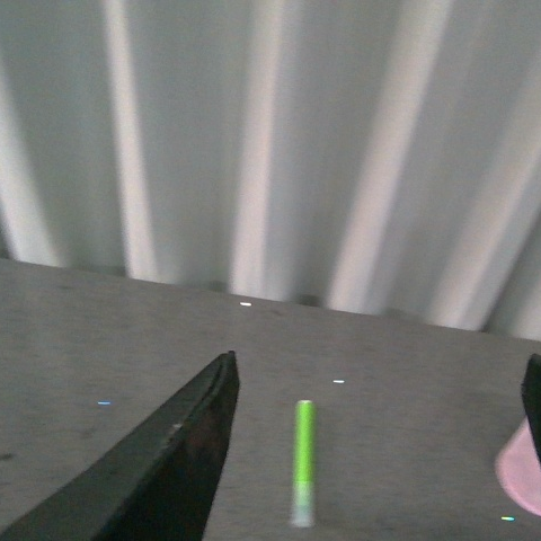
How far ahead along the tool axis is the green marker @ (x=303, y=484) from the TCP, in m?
0.192 meters
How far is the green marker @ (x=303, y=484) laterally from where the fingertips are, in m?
Left: 0.040 meters
